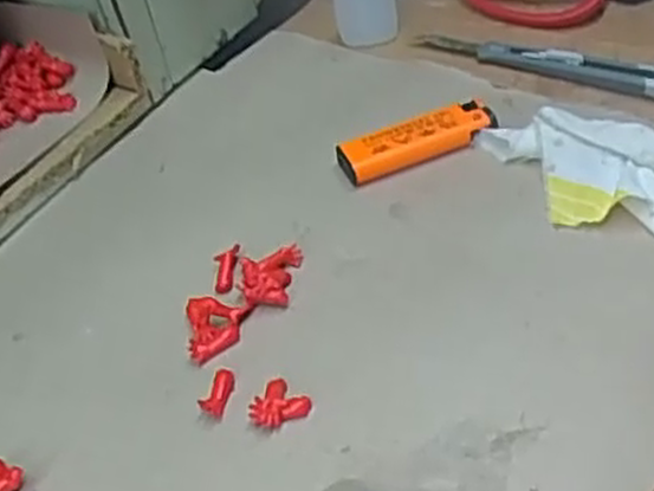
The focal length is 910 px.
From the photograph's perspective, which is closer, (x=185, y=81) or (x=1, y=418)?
(x=1, y=418)

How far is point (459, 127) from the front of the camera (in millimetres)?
455

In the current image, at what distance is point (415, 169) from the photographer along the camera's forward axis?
1.463ft

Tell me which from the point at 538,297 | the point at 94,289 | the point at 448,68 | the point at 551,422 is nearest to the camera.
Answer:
the point at 551,422

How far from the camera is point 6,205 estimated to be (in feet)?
1.520

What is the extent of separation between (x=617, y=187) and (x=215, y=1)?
0.903 ft

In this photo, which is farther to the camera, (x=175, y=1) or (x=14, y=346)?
(x=175, y=1)

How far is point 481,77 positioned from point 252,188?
0.465 ft

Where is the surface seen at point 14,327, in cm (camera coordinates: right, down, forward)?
(-13.6, 3.6, 42.6)

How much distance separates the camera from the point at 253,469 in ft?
1.143

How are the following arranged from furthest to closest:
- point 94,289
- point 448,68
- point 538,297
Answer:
point 448,68 > point 94,289 > point 538,297

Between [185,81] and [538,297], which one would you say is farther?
[185,81]

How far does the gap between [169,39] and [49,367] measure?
0.682 feet

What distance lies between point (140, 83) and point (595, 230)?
26.0 centimetres

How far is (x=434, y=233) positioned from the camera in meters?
0.421

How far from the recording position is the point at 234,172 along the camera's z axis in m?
0.474

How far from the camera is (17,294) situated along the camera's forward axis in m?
0.443

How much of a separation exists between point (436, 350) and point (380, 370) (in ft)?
0.082

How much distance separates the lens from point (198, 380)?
0.383m

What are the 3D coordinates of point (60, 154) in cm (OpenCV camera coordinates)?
(-13.2, -4.6, 48.3)

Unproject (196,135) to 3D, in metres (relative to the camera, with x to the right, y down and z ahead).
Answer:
(-0.069, -0.059, 0.503)

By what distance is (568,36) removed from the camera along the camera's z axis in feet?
1.711

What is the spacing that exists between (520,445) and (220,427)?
11.6 centimetres
